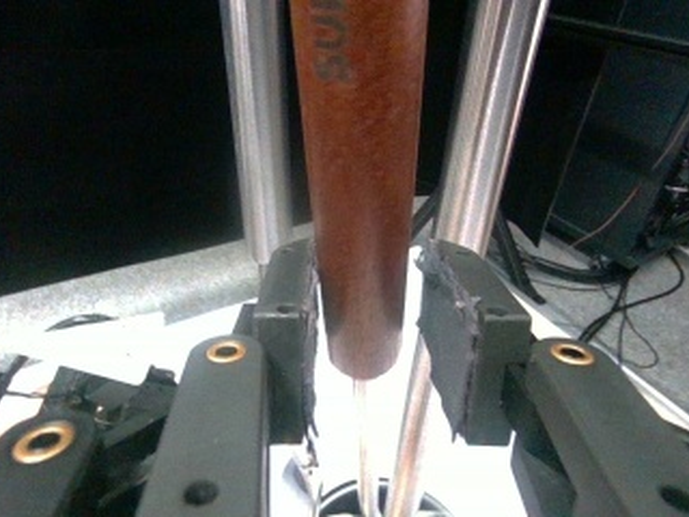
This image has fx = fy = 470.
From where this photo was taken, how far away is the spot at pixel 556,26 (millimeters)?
1151 mm.
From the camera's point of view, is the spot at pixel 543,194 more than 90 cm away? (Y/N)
Y.
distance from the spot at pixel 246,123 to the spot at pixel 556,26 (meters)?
1.275 m.
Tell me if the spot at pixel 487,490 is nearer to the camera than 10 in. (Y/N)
N.
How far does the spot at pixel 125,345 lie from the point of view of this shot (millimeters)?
294 mm.
